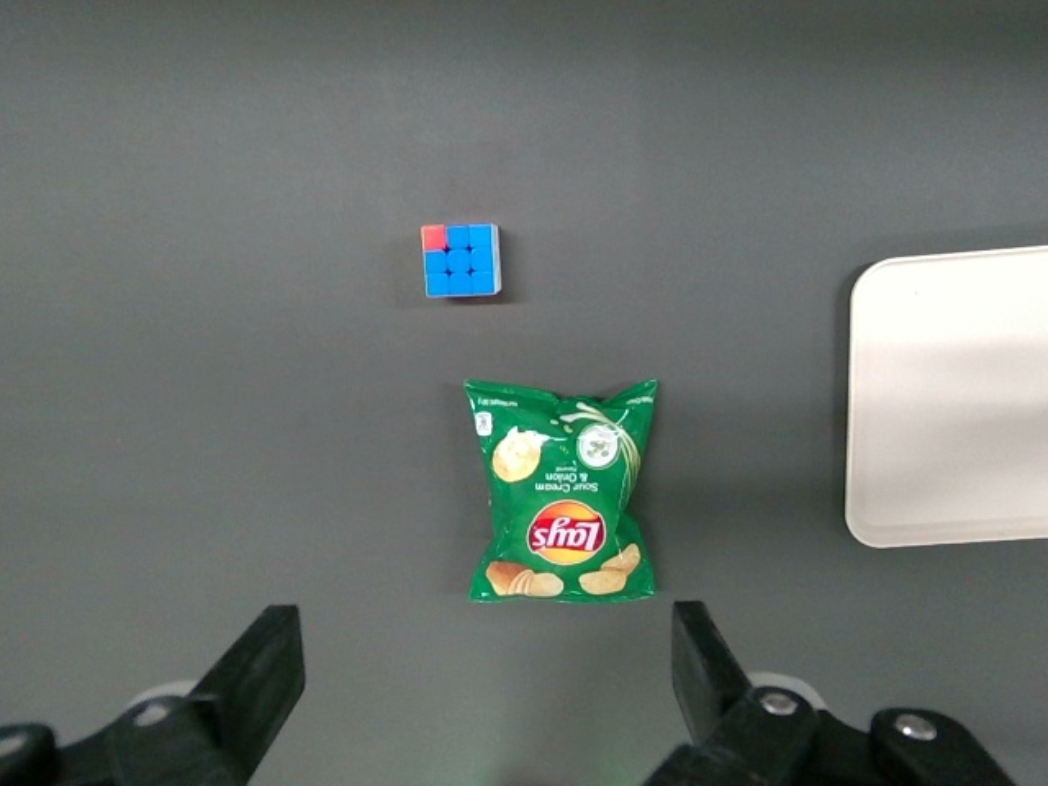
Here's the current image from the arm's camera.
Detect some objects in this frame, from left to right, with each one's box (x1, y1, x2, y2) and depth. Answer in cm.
- rubik's cube: [421, 224, 501, 298]; 49.9 cm
- green chip bag: [465, 380, 658, 603]; 53.3 cm
- white tray: [845, 247, 1048, 547]; 57.2 cm

